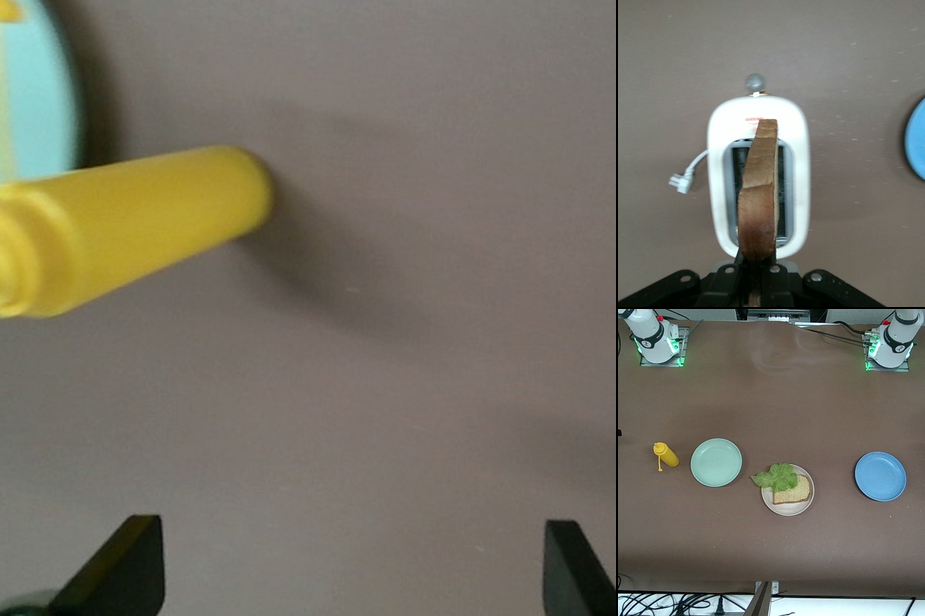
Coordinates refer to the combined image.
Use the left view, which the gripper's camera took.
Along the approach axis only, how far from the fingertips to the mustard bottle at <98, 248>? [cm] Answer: 6.9 cm
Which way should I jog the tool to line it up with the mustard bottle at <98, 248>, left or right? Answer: left
